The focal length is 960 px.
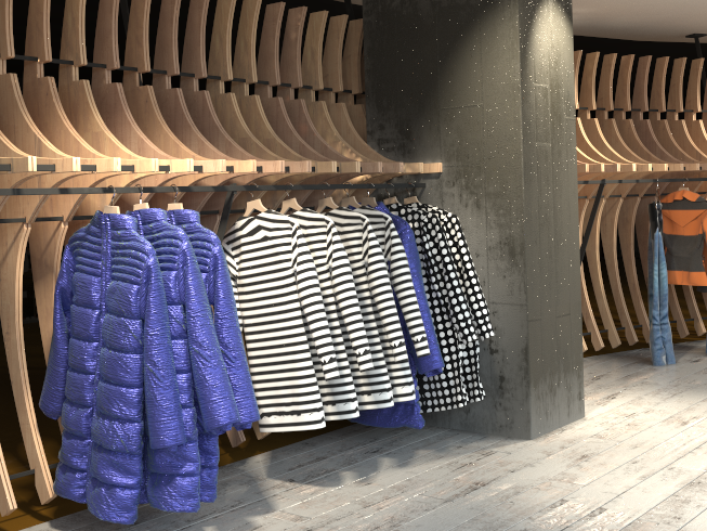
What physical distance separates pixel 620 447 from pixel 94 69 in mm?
3335

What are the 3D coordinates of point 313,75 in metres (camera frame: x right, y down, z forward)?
(-0.25, -1.17, 5.87)

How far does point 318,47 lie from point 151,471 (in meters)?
2.88

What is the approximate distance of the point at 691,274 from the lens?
743cm

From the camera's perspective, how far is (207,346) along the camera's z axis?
390 cm

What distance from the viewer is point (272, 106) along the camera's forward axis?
5.60 meters

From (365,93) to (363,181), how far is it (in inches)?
23.8

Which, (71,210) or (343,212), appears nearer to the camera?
(71,210)

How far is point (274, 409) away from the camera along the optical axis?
4582mm

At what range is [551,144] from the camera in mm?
5429

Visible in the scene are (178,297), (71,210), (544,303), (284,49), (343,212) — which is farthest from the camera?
(284,49)

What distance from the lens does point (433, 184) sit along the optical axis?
560cm

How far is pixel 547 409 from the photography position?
5421 millimetres

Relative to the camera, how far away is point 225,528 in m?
4.14

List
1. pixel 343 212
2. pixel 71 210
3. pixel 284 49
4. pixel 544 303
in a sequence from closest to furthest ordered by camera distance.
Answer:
pixel 71 210 → pixel 343 212 → pixel 544 303 → pixel 284 49

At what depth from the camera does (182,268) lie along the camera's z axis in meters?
3.92

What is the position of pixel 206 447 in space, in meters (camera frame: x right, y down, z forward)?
(-0.61, 0.76, 4.13)

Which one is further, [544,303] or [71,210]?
[544,303]

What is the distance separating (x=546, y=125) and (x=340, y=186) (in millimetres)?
1264

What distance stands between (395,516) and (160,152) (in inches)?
77.9

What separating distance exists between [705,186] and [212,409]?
5.87 meters

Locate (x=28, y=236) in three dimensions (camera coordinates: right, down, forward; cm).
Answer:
(-153, -14, 466)

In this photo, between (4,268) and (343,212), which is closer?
(4,268)
